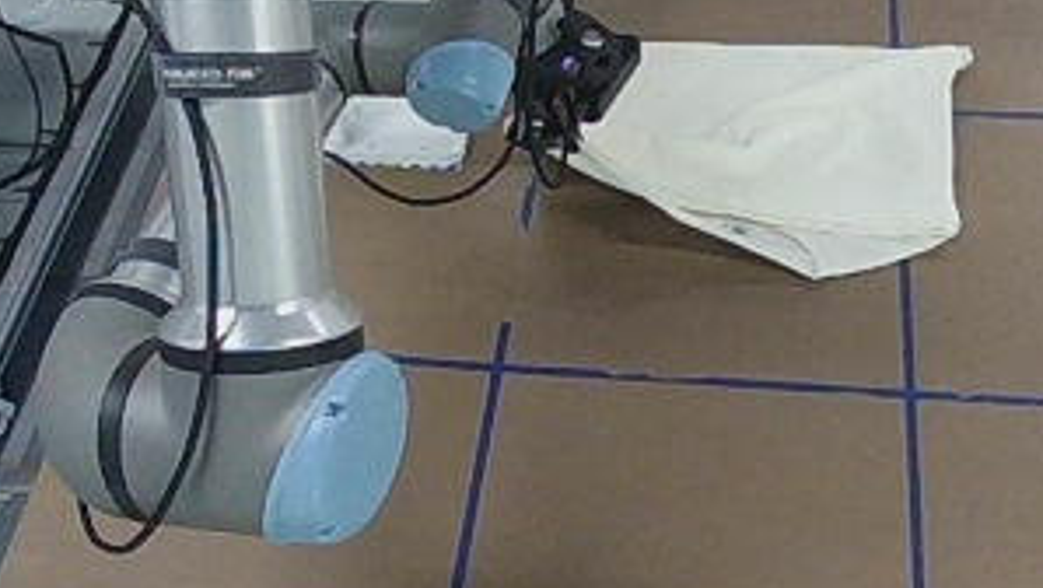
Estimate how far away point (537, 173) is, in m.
1.41
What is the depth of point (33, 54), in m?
2.61
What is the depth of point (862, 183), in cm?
139.1
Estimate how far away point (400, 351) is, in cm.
126.4
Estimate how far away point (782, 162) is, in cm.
141.4
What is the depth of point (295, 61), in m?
0.69
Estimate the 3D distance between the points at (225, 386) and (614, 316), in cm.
61.7
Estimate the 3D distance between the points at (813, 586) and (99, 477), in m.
0.60
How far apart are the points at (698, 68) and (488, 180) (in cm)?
28.2
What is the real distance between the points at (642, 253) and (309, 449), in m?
0.68
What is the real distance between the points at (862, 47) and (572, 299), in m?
0.49
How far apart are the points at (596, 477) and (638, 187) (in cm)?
32.0
